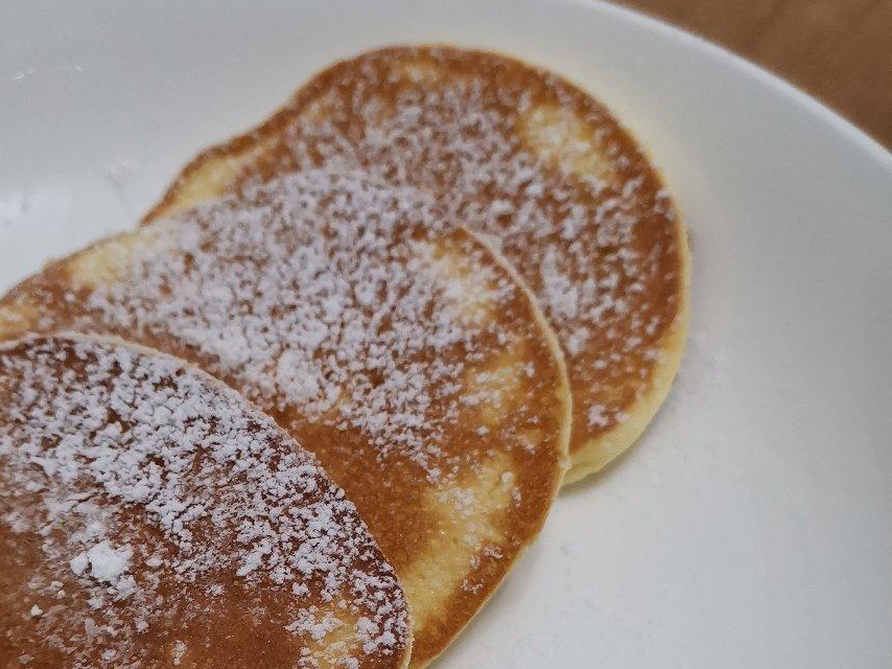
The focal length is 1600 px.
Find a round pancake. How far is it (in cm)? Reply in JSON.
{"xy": [350, 362], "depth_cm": 24.2}
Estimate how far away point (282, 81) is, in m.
0.287
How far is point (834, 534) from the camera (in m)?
0.235
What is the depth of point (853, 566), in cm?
23.2
